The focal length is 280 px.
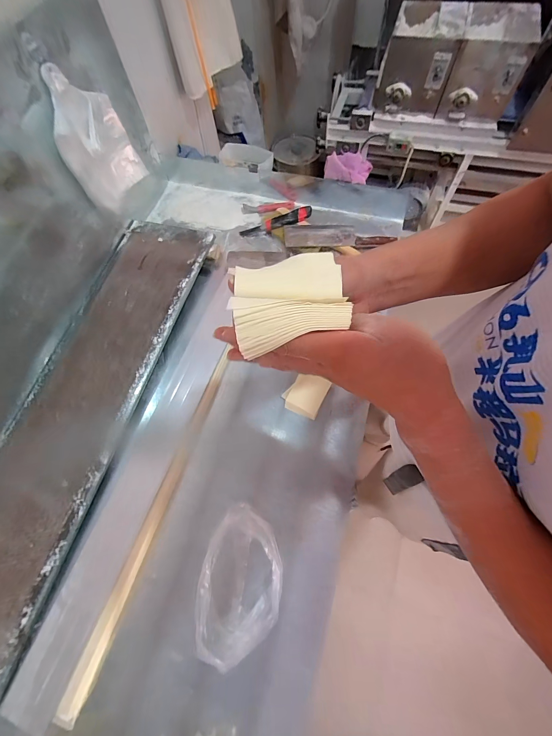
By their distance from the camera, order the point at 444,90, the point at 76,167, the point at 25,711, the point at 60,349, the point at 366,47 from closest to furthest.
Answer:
the point at 25,711 → the point at 76,167 → the point at 60,349 → the point at 444,90 → the point at 366,47

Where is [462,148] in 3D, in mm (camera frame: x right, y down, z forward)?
(908, -1065, 1382)

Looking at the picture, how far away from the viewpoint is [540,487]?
0.707 ft

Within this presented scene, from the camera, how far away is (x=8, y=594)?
1.814ft

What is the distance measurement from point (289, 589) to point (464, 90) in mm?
1912

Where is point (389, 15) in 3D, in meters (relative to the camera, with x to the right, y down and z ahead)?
(0.572, -1.779, 1.434)

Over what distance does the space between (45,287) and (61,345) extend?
0.161 meters

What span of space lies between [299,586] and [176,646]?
9.61 inches

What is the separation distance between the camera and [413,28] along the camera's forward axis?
1315mm

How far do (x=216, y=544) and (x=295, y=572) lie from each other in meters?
0.159

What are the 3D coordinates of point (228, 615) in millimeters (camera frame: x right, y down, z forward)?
(-88, 455, 524)

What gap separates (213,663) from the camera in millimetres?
486

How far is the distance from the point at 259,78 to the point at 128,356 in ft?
6.732

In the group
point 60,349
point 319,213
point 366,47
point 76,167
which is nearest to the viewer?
point 76,167

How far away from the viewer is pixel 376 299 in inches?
11.65

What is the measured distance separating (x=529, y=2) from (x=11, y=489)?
2404 mm

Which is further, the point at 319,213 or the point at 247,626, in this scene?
the point at 319,213

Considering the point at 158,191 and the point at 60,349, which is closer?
the point at 60,349

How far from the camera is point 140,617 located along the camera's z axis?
53.8cm

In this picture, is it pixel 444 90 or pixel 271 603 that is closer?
pixel 271 603

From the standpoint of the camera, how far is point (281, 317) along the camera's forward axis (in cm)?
21.3

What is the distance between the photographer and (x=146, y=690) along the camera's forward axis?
498 millimetres

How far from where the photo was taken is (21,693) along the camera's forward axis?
1.584ft
